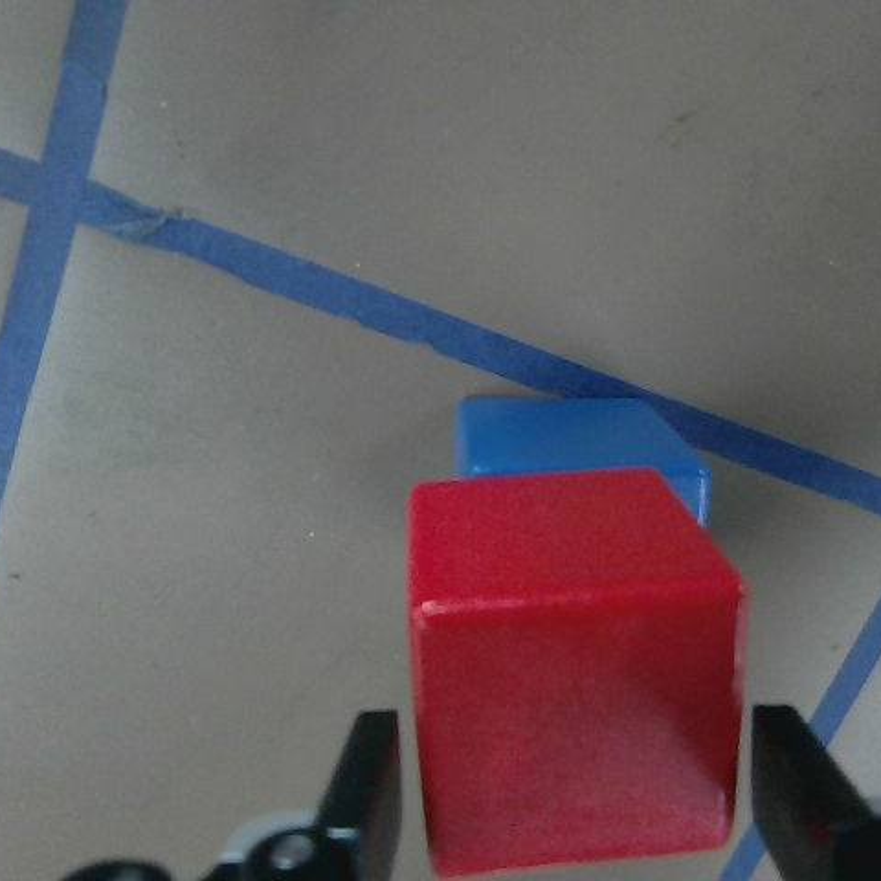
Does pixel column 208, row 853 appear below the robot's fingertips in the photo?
Yes.

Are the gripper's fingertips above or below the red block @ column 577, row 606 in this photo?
Below.

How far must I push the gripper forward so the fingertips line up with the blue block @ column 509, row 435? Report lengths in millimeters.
Around 32 millimeters.

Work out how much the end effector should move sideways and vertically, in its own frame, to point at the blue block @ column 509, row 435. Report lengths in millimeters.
12 millimeters left / 55 millimeters up.

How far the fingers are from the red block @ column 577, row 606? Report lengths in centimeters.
Around 4.8 centimeters.

